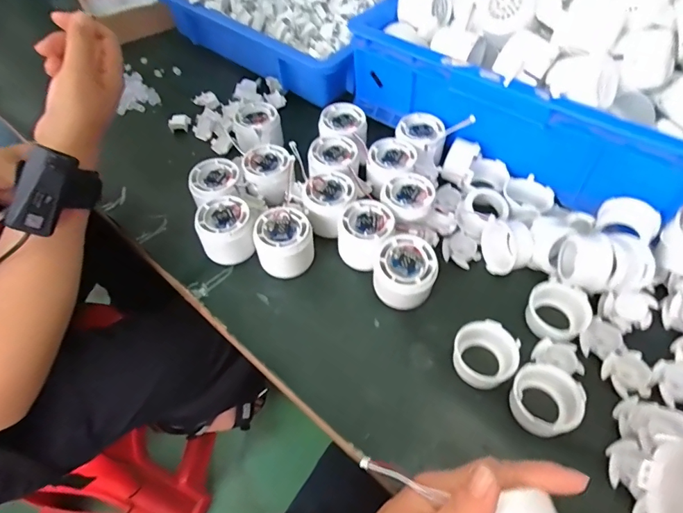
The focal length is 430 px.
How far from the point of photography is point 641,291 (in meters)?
0.408

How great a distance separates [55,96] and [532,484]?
1.535ft

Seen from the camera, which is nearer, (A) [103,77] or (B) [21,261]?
(B) [21,261]

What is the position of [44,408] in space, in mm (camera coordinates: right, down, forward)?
(-373, 190, 546)

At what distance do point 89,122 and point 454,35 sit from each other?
1.289 feet

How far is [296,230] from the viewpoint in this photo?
435 millimetres

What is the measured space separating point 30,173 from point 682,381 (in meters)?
0.568

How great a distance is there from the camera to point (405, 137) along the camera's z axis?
519 mm

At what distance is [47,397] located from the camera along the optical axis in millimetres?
549

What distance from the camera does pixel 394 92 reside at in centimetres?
56.4

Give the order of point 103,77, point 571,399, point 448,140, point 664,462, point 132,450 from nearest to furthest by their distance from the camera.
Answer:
point 664,462
point 571,399
point 103,77
point 448,140
point 132,450

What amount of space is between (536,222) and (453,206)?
0.322ft

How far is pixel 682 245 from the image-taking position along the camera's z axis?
403 mm

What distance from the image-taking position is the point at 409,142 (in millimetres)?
514

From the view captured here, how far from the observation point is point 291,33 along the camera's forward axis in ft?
2.054

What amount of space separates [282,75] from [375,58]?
5.91 inches

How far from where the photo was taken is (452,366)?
39.6 cm

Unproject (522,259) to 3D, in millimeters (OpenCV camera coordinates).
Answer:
(182, 3, 437)

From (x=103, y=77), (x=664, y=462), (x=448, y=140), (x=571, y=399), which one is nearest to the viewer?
(x=664, y=462)

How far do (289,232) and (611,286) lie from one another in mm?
302

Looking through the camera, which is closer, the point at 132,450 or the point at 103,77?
the point at 103,77

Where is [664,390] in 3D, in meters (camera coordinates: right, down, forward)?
(0.277, 0.114, 0.372)

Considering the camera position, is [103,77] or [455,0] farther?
[455,0]
